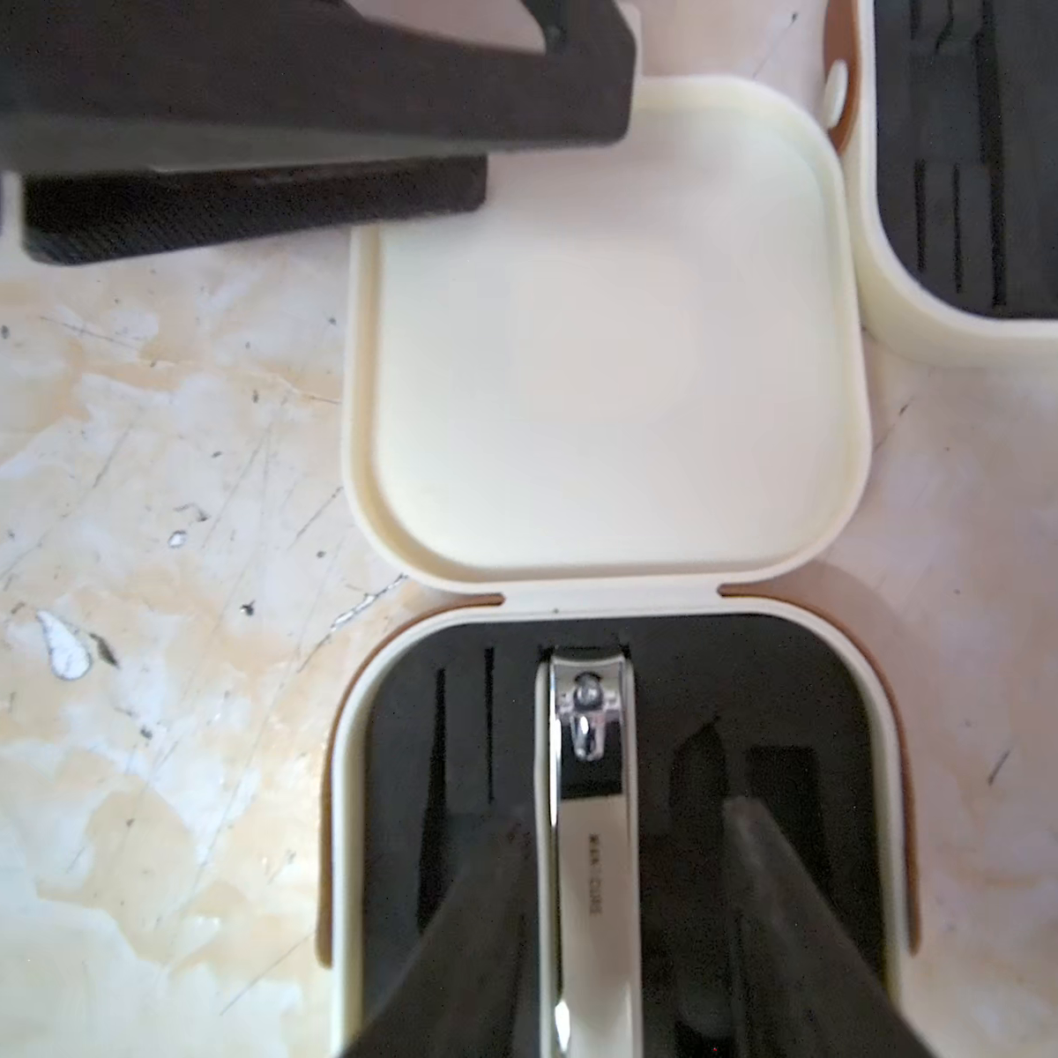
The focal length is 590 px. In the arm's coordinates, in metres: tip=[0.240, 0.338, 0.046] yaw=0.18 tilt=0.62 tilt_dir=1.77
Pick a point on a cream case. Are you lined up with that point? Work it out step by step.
Cream case: at (894, 778)
Spot straight below the gripper: (623, 822)
Offset right in the picture: about 0.054 m
Offset up in the picture: about 0.006 m
Picture right, in the arm's axes = (cos(yaw), sin(yaw)) = (cos(0.18), sin(0.18)) = (0.984, 0.179)
Picture up, in the arm's axes = (-sin(yaw), cos(yaw)) = (-0.179, 0.984)
Move = offset right * picture right + offset up * picture up = 0.054 * (0.984, 0.179) + 0.006 * (-0.179, 0.984) = (0.052, 0.016) m
Goal = tip + move = (0.240, 0.338) + (0.052, 0.016) = (0.292, 0.354) m
Distance to move = sqrt(0.052^2 + 0.016^2) = 0.054 m
Lined up (within 0.02 m)? 0.054 >= 0.02, so no
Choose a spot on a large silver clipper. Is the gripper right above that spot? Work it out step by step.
Large silver clipper: at (592, 880)
Spot straight below the gripper: (623, 822)
Offset right in the picture: about -0.006 m
Offset up in the picture: about -0.010 m
Picture right, in the arm's axes = (cos(yaw), sin(yaw)) = (cos(0.18), sin(0.18)) = (0.984, 0.179)
Picture up, in the arm's axes = (-sin(yaw), cos(yaw)) = (-0.179, 0.984)
Move = offset right * picture right + offset up * picture up = -0.006 * (0.984, 0.179) + (-0.010) * (-0.179, 0.984) = (-0.004, -0.011) m
Goal = tip + move = (0.240, 0.338) + (-0.004, -0.011) = (0.236, 0.327) m
Distance to move = sqrt((-0.004)^2 + (-0.011)^2) = 0.012 m
Lined up (within 0.02 m)? 0.012 < 0.02, so yes
